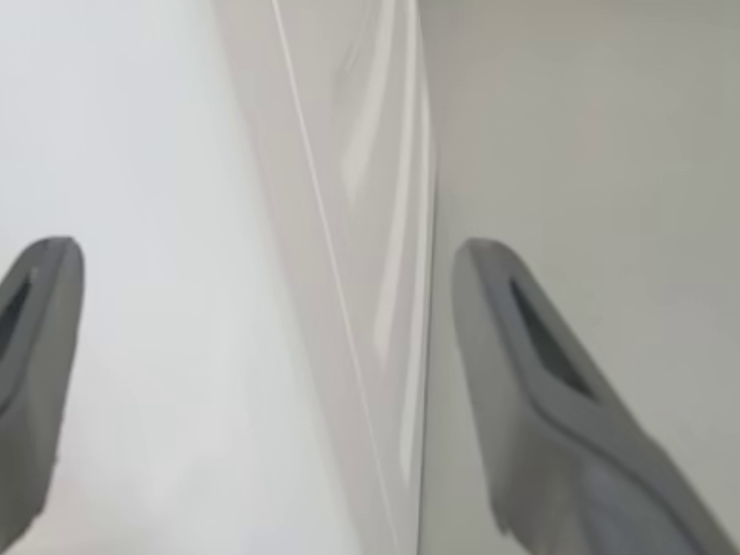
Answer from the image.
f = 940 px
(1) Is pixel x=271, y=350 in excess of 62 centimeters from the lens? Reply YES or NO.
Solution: NO.
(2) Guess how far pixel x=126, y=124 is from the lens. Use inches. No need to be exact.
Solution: Approximately 9 inches.
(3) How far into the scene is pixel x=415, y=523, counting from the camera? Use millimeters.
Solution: 535 millimeters or so.
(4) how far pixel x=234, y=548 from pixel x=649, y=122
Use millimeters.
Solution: Looks like 598 millimeters.
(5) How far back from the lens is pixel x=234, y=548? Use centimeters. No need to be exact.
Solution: About 39 centimeters.
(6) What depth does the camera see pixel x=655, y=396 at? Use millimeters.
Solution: Depth: 639 millimeters.
